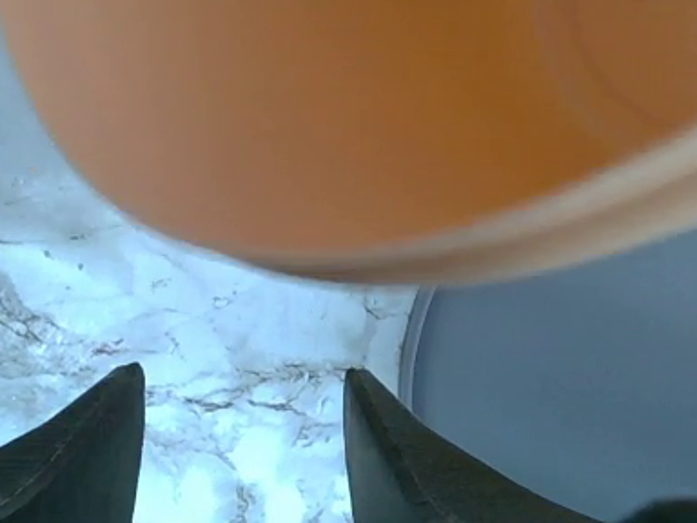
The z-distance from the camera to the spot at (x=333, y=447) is 42.3 centimeters.
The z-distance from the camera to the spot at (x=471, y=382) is 41.8 centimeters.
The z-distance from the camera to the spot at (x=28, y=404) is 26.5 centimeters.
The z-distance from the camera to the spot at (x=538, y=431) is 39.9 centimeters.
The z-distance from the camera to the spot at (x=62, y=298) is 26.2 centimeters.
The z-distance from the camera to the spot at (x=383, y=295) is 41.0 centimeters.
